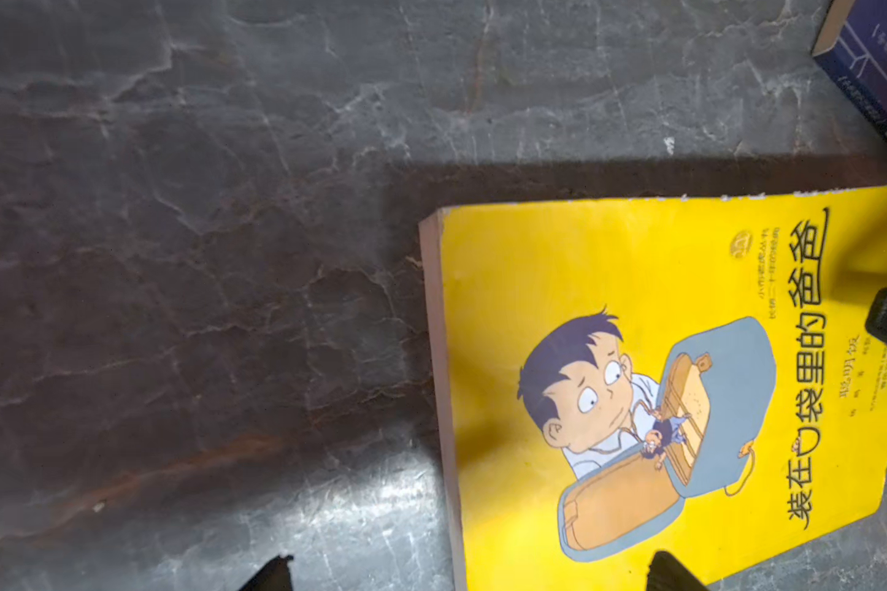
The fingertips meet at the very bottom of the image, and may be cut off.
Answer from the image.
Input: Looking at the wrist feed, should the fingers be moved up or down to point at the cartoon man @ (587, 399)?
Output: up
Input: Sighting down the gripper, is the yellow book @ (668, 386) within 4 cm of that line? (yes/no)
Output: no
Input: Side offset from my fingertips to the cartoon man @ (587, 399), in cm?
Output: right by 3.9 cm
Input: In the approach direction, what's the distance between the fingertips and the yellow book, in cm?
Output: approximately 5.8 cm
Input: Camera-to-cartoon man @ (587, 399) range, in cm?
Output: approximately 13.2 cm
